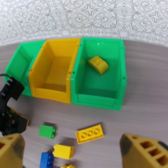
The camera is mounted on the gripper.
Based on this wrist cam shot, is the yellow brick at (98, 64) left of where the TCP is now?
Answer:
No
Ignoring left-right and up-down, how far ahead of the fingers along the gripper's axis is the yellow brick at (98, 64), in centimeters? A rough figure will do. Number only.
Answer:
26
